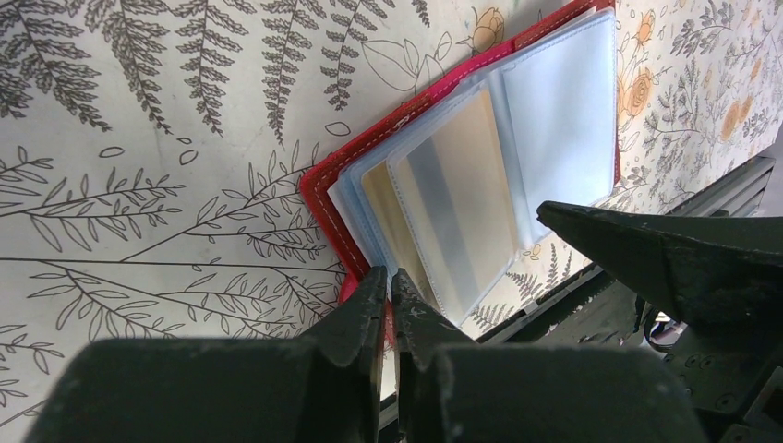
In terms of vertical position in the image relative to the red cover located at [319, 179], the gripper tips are further down.
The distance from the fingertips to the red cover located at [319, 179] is 4.5 cm.
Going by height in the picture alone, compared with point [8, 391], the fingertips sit higher.
